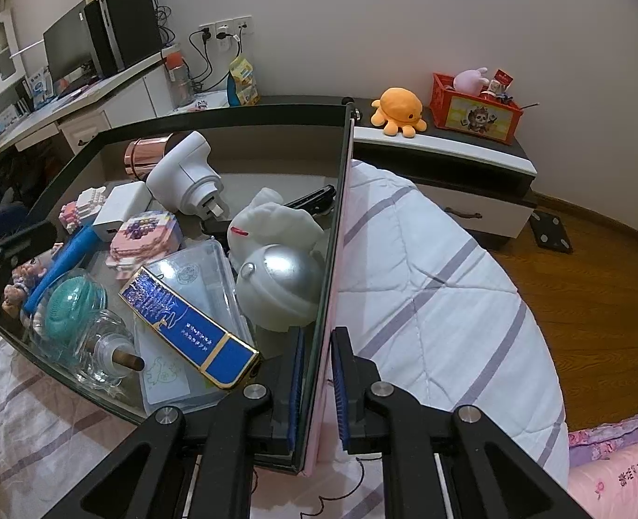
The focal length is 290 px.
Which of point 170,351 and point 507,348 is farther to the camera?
point 507,348

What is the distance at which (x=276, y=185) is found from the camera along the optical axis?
0.23m

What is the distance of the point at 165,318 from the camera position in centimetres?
10.7

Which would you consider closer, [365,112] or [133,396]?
[133,396]

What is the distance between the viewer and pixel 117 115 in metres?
0.73

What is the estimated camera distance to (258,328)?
14.0 cm

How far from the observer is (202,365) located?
0.10m

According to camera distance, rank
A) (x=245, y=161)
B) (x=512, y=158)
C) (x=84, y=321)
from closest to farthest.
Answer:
(x=84, y=321)
(x=245, y=161)
(x=512, y=158)

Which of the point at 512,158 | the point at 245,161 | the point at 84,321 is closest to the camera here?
the point at 84,321

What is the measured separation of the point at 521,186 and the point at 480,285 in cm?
96.0

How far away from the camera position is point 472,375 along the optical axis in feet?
0.43

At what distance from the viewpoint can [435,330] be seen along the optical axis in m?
0.15

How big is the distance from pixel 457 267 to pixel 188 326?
15.9 cm

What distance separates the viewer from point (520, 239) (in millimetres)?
1098

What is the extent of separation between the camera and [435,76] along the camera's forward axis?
86.5 centimetres

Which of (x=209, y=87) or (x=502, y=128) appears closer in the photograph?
(x=502, y=128)

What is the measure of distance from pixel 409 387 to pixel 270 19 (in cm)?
123.8

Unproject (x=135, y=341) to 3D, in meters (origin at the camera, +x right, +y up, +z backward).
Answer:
(-0.090, -0.040, -0.116)

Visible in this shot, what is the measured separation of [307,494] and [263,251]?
0.390ft

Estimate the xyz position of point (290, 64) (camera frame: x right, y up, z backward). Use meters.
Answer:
(-0.114, 0.797, -0.980)

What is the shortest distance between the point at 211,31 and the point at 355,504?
1.39 metres

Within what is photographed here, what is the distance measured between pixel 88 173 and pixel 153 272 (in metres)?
0.21

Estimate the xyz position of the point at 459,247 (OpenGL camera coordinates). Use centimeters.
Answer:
(9.8, 0.9, -18.3)
